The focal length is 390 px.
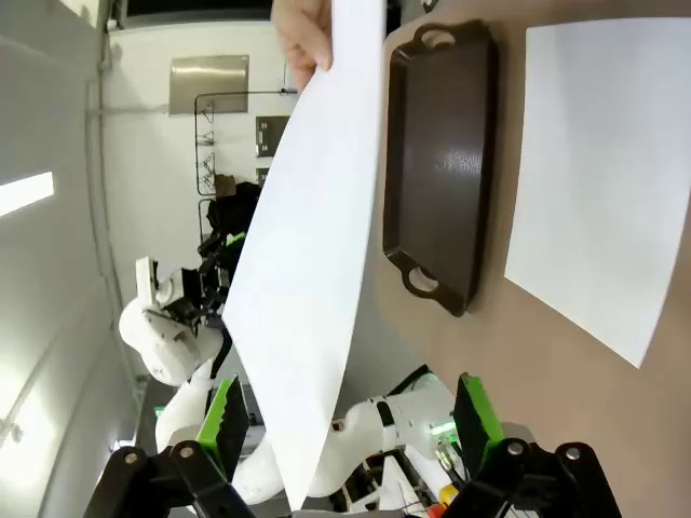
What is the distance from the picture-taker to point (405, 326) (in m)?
0.748

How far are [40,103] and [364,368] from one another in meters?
3.840

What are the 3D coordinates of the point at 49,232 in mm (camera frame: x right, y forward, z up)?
(-2389, 2457, 308)

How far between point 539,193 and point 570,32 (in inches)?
6.98

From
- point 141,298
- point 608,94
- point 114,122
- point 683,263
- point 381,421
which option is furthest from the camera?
point 114,122

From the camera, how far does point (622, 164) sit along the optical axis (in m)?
0.270

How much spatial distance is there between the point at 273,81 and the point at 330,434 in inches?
154.29

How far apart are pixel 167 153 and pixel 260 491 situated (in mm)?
3854

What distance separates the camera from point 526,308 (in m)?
0.418

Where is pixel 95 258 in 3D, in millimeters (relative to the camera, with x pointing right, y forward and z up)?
(-2637, 3481, 132)

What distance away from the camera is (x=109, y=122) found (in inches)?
134.82

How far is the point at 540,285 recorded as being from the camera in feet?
1.283

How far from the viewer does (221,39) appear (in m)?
3.470

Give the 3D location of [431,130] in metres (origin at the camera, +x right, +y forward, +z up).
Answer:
(0.130, 0.571, 0.220)

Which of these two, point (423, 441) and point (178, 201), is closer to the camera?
point (423, 441)

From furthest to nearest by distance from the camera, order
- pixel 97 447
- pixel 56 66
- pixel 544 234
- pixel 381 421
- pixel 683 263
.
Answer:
pixel 97 447, pixel 56 66, pixel 381 421, pixel 544 234, pixel 683 263

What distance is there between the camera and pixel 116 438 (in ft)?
10.860

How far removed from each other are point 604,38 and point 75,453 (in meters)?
3.639

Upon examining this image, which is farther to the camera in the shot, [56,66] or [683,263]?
[56,66]

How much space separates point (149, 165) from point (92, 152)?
671 mm

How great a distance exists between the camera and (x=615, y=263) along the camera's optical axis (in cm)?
29.0

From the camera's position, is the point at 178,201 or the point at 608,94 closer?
the point at 608,94

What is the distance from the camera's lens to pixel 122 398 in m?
3.756
